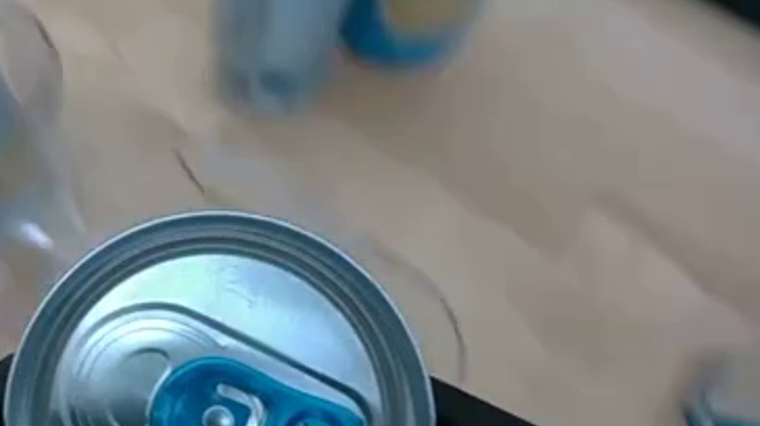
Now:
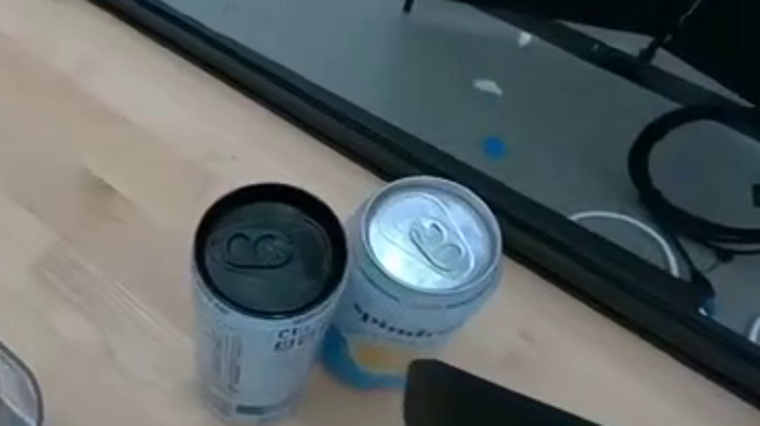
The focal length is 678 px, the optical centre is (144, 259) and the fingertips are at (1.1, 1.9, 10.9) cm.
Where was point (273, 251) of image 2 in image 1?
out of view
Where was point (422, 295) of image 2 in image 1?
out of view
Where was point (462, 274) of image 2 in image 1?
out of view
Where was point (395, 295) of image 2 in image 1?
out of view
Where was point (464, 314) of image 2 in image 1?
out of view
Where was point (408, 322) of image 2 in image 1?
out of view
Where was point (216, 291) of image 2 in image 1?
out of view
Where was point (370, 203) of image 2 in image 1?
out of view
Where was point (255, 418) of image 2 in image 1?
[279, 101]
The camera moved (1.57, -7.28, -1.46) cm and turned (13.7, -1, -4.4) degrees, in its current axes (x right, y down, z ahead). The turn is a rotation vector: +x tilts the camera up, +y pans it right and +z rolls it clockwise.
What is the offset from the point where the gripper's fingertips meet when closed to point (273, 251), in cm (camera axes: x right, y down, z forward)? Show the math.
In image 1: out of view, so can't triangulate
Depth by eye ≈ 23.7 cm
Right of the camera = (x - centre x) * depth / focal length = (273 - 144) * 23.7 / 678 = 4.5 cm
Down from the camera = (y - centre y) * depth / focal length = (251 - 259) * 23.7 / 678 = -0.3 cm
Offset = (right, down, depth) - fingertips = (4.5, -0.3, 23.7) - (1.1, 1.9, 10.9) = (3.4, -2.2, 12.8) cm
Is that point where the fingertips would close? no
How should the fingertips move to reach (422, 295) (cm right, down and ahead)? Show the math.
In image 1: out of view, so can't triangulate
Depth by eye ≈ 26.5 cm
Right of the camera = (x - centre x) * depth / focal length = (422 - 144) * 26.5 / 678 = 10.9 cm
Down from the camera = (y - centre y) * depth / focal length = (295 - 259) * 26.5 / 678 = 1.4 cm
Offset = (right, down, depth) - fingertips = (10.9, 1.4, 26.5) - (1.1, 1.9, 10.9) = (9.8, -0.5, 15.6) cm
Is that point where the fingertips would close? no
